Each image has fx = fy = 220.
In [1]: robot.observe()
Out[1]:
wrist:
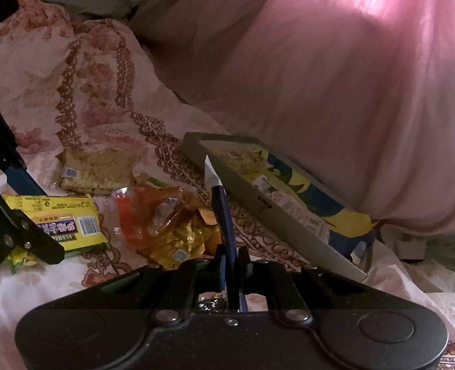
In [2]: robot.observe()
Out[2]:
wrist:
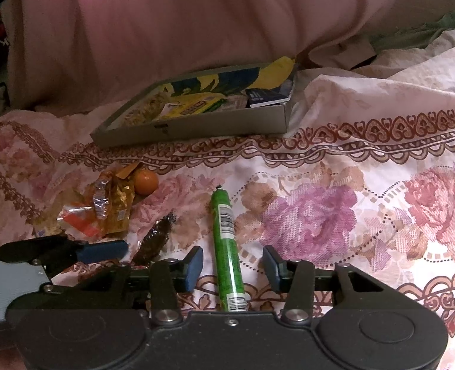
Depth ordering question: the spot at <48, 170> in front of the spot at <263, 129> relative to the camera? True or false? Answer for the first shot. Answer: true
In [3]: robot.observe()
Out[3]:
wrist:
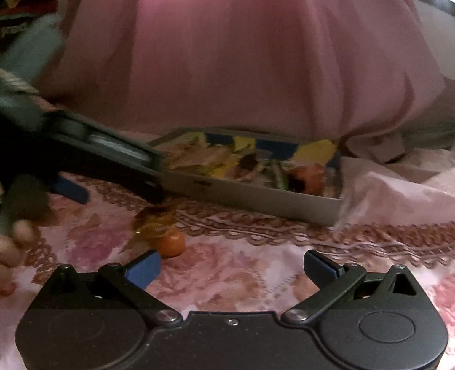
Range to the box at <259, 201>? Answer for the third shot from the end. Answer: That's 29.4 centimetres.
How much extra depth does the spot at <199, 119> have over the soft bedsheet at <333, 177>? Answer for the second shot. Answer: I'd say 8.4 centimetres.
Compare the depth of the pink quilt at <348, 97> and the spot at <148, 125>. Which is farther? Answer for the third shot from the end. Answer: The pink quilt at <348, 97> is further.
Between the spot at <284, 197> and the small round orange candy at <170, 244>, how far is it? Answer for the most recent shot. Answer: I'd say 13.2 centimetres.
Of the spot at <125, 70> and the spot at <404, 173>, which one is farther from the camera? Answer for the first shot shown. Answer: Probably the spot at <125, 70>.
